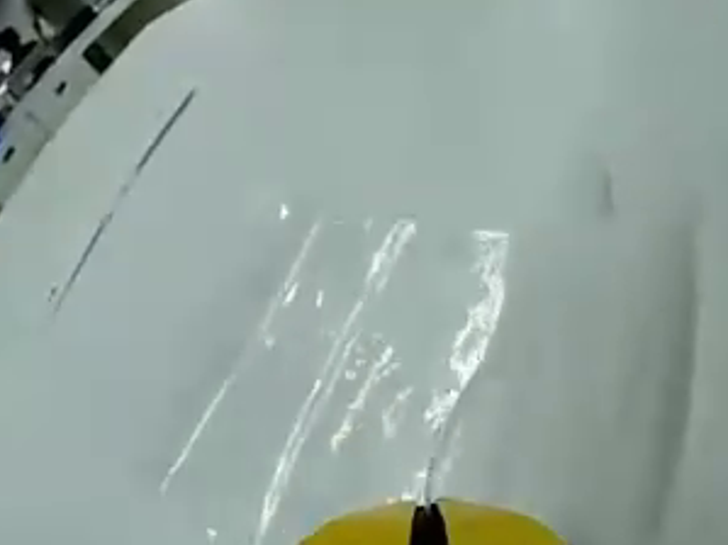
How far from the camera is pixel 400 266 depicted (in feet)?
0.77

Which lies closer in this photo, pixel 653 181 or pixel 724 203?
pixel 724 203

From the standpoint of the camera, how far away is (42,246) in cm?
54.8

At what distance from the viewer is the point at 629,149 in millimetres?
205

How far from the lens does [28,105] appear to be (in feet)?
6.24

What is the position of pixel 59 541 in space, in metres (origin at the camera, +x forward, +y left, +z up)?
(0.252, 0.197, -0.168)

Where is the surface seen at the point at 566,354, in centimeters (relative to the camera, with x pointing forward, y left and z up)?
(17.2, -7.1, -2.9)

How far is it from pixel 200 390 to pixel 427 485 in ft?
0.46

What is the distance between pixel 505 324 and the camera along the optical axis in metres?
0.19

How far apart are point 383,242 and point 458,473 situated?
0.12m

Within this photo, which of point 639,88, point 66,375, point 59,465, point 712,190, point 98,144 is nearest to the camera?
point 712,190

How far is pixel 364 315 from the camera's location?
230 millimetres

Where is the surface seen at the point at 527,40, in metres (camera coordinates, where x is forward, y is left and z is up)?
(0.289, -0.100, 0.147)

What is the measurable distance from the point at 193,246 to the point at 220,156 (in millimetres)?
96

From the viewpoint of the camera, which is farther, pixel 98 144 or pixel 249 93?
pixel 98 144

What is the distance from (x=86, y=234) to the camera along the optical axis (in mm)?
473

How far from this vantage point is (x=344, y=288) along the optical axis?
245 mm

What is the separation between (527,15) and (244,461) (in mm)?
318

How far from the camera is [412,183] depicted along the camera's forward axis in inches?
10.36

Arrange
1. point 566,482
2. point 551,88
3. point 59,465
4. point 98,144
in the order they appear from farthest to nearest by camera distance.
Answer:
point 98,144 → point 59,465 → point 551,88 → point 566,482

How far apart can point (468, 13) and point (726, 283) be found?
28.1cm

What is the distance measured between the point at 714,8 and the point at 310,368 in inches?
12.07

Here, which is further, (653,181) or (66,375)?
(66,375)
